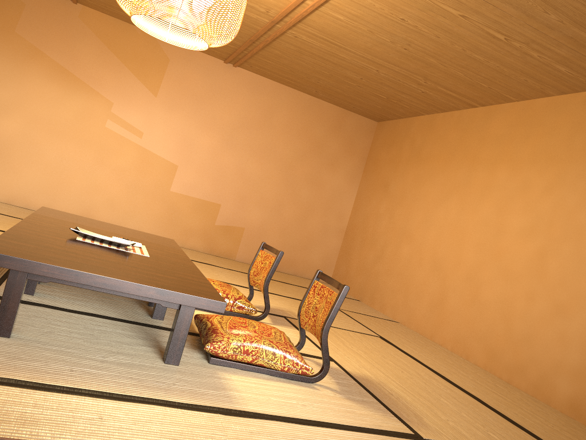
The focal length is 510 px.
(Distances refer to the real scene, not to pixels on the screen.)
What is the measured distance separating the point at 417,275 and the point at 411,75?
214cm

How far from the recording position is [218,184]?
681 cm

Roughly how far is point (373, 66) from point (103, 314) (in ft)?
12.1

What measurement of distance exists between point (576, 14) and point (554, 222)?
1.69 meters

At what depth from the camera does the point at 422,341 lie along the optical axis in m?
4.98

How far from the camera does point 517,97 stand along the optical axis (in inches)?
190

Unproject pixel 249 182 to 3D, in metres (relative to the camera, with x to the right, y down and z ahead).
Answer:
(-0.60, -0.65, 6.95)

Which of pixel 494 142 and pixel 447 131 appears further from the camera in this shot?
pixel 447 131

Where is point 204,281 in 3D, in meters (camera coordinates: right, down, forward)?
(-0.46, 0.27, 2.65)

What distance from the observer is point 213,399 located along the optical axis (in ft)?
6.84

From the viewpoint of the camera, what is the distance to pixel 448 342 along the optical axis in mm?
4934

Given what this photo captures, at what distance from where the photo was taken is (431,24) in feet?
12.6

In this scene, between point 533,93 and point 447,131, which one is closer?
point 533,93

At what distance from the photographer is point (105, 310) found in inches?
113

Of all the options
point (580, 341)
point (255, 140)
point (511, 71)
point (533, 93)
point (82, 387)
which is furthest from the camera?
point (255, 140)

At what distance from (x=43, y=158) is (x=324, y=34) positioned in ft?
12.1

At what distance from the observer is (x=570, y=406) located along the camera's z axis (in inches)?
143

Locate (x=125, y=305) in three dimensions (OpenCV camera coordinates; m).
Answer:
(-1.02, 0.46, 3.09)

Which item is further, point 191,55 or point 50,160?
point 191,55

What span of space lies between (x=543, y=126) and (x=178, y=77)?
14.1 ft

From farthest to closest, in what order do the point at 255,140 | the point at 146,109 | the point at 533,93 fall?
the point at 255,140, the point at 146,109, the point at 533,93

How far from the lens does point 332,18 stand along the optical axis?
4269mm

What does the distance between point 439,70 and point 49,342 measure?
13.2 ft
